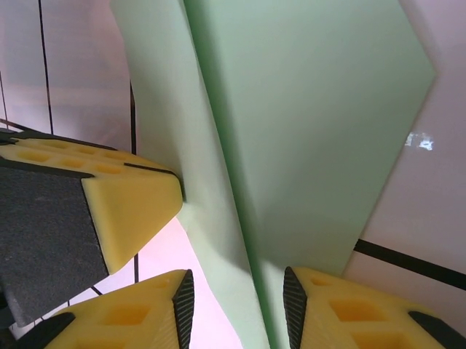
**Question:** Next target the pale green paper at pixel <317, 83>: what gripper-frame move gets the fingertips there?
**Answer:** right by 2.2 centimetres, up by 6.0 centimetres and forward by 1.7 centimetres

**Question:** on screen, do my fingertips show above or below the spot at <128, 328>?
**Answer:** above

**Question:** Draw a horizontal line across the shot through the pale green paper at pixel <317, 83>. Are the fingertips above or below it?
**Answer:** below

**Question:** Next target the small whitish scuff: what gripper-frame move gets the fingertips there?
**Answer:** right by 4.3 centimetres, up by 5.0 centimetres and back by 0.3 centimetres

